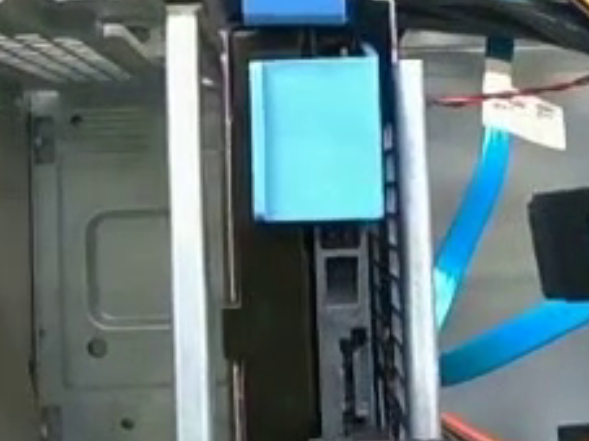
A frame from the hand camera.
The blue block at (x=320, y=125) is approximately 2 cm in width.
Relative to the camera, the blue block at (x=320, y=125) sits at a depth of 17 cm.
